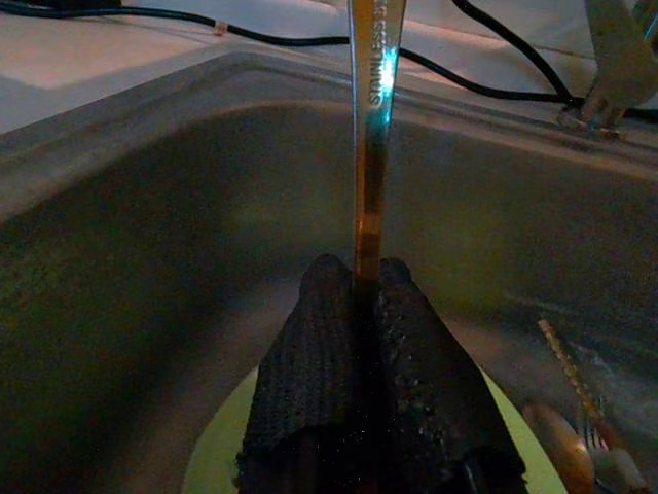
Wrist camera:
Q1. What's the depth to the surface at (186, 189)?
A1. It's about 20.7 centimetres away.

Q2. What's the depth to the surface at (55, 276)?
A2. It's about 14.6 centimetres away.

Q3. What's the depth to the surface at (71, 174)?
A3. It's about 15.3 centimetres away.

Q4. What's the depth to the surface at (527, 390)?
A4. It's about 29.6 centimetres away.

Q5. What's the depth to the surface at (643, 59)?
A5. It's about 22.4 centimetres away.

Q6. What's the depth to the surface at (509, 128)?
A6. It's about 26.5 centimetres away.

